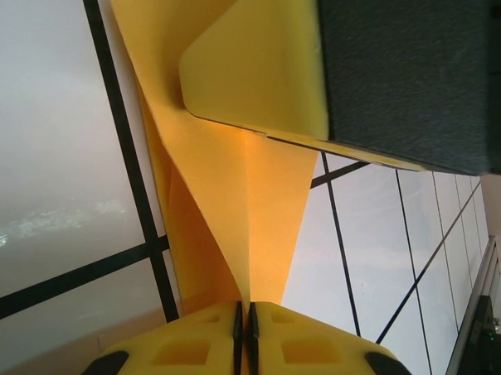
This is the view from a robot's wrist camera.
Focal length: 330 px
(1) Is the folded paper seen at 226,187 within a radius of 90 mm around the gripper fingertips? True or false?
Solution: true
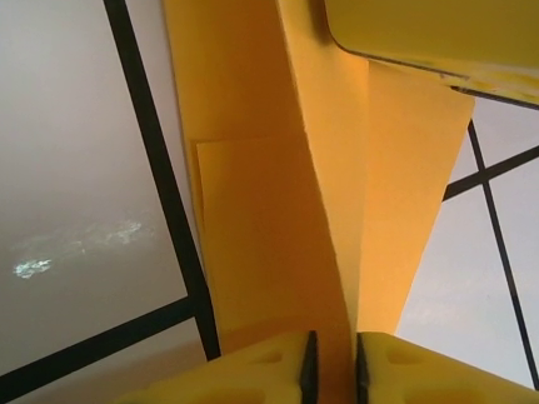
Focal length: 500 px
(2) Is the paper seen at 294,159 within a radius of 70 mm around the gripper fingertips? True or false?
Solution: true
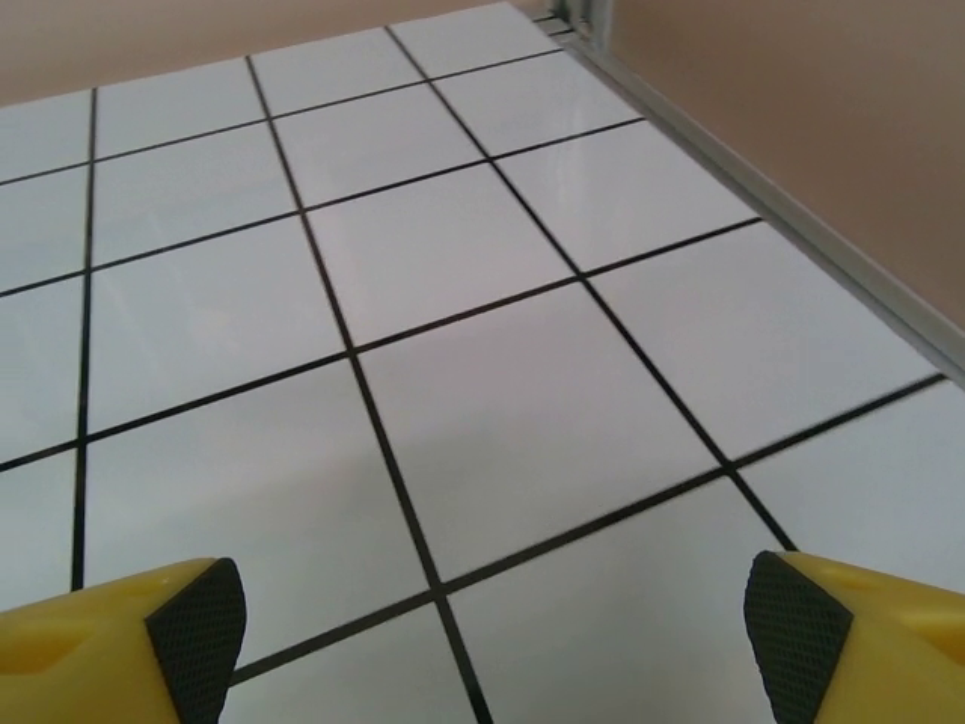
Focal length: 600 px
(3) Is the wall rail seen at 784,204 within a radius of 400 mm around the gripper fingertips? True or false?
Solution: true
